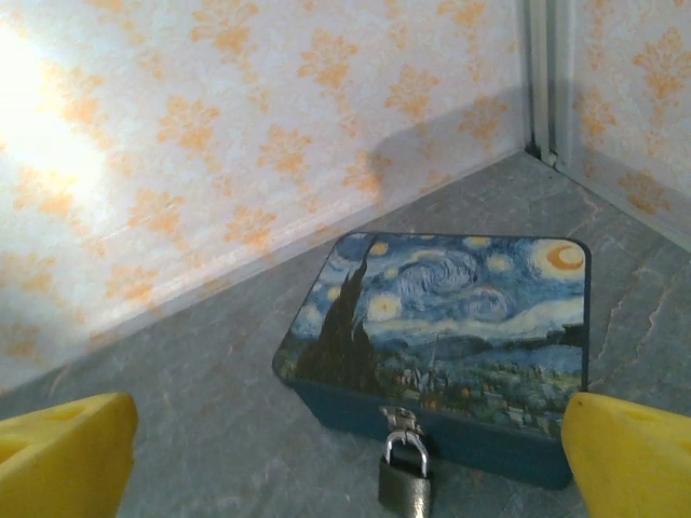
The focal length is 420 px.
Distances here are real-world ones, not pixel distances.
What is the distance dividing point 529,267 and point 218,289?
331 mm

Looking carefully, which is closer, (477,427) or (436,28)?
(477,427)

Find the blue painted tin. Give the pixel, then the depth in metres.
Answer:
(444, 324), 0.243 metres

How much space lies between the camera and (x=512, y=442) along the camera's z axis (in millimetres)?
200

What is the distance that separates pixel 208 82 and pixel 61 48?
111 millimetres

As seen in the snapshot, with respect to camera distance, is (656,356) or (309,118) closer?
(656,356)

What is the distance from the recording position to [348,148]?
44.4 centimetres

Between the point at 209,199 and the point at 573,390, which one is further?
the point at 209,199

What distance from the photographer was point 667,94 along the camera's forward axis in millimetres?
335

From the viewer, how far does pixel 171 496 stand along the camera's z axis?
11.86 inches

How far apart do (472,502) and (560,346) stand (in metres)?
0.106

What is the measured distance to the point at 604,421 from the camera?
80 mm

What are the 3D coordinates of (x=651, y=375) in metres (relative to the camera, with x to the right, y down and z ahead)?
(0.187, 0.074, 0.259)

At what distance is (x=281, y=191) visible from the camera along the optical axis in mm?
449

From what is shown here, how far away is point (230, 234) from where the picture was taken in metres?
0.459

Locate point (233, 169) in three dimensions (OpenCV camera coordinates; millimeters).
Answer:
(-116, -86, 422)

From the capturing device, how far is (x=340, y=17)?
37.2cm
